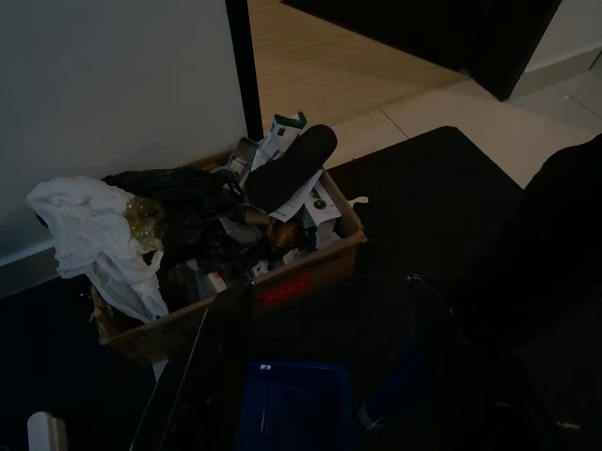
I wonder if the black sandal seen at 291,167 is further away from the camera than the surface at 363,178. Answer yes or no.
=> No.
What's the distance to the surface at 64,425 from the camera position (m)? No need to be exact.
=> 0.60 m.
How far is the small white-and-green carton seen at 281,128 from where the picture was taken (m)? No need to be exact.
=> 0.70 m.
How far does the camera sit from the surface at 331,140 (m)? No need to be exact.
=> 0.71 m.
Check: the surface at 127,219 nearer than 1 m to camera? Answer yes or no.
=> Yes.
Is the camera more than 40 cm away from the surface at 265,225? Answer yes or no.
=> Yes.
